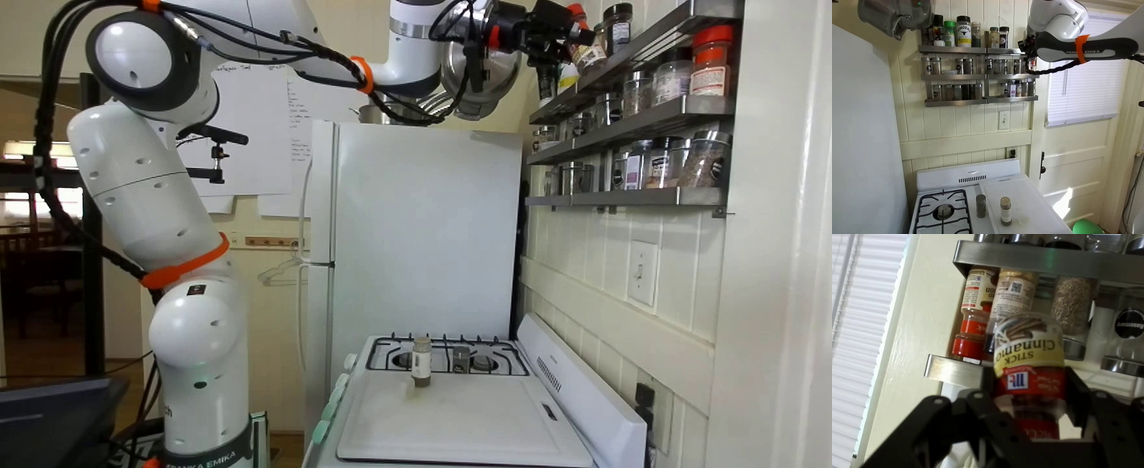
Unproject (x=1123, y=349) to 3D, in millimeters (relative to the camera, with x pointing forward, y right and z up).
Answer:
(268, 138, 2)

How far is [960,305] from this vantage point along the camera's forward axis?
1.083 ft

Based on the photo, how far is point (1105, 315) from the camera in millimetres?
313

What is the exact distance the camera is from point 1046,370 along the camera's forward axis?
0.141 meters

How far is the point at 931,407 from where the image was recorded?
0.364 feet

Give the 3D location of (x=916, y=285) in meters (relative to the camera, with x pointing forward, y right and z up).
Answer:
(0.350, -0.099, 0.089)

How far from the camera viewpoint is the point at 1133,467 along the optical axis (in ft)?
0.241

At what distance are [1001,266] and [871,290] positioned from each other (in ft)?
1.069

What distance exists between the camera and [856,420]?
0.467 metres

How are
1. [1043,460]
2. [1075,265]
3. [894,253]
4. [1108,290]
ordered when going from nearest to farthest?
[1043,460]
[1075,265]
[1108,290]
[894,253]

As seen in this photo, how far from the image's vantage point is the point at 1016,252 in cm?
25.5

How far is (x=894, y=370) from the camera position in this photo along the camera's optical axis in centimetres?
34.4

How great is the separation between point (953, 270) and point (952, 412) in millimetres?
260

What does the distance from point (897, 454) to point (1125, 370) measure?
0.807 feet

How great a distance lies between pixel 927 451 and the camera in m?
0.099

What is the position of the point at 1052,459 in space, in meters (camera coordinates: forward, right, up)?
(0.087, 0.022, -0.037)

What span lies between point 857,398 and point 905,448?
444mm

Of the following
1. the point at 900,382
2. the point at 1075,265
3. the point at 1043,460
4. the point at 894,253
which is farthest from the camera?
the point at 894,253

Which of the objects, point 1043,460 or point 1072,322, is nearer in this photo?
point 1043,460

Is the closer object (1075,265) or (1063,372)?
(1063,372)

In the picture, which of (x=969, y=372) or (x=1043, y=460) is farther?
(x=969, y=372)

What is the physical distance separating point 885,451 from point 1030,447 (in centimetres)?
4.8

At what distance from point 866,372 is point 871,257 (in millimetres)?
223
